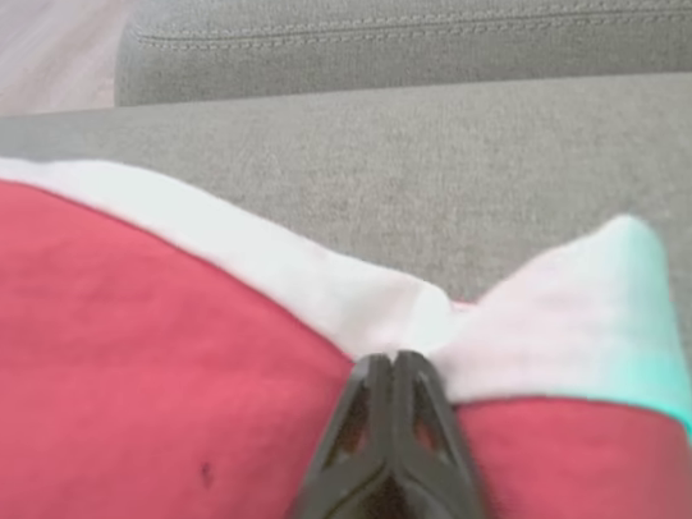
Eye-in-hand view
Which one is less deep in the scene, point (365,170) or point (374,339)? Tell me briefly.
Point (374,339) is in front.
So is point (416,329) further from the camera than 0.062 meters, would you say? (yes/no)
yes
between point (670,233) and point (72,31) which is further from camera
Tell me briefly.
Point (72,31), I'd say.
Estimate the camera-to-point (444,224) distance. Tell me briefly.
0.151 meters, roughly.
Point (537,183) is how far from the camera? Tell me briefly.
The camera is 0.161 meters from point (537,183).
